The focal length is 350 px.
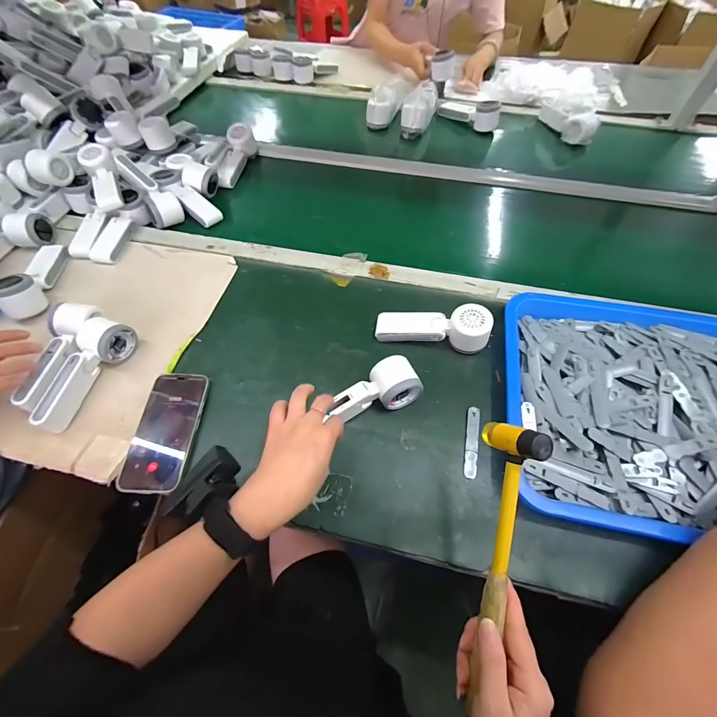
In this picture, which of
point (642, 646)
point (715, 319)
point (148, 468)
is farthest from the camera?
point (715, 319)

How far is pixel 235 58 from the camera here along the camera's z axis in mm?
1125

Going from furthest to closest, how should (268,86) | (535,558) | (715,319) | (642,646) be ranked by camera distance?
(268,86) → (715,319) → (535,558) → (642,646)

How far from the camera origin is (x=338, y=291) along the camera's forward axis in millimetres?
602

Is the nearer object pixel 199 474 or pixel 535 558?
pixel 199 474

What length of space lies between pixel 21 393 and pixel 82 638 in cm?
34.0

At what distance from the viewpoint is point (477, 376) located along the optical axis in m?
0.514

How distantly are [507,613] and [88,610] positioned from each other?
1.173ft

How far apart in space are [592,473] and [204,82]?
1402 millimetres

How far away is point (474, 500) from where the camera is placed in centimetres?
42.2

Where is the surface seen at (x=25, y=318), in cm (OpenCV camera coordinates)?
(-54.0, -6.5, 56.8)

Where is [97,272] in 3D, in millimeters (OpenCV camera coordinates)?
(-472, -156, 633)

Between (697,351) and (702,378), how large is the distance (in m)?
0.050

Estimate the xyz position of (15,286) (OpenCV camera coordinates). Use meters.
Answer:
(-0.537, -0.113, 0.548)

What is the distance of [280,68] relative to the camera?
1.060 metres

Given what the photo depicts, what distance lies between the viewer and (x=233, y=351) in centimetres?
53.9

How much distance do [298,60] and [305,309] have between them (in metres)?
0.947

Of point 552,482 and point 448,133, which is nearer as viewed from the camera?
point 552,482

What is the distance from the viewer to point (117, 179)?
68.7 cm

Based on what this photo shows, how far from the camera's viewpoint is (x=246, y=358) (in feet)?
1.742

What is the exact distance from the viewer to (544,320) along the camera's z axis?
543mm

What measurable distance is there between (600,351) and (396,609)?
2.749ft

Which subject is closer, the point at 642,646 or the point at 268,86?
the point at 642,646
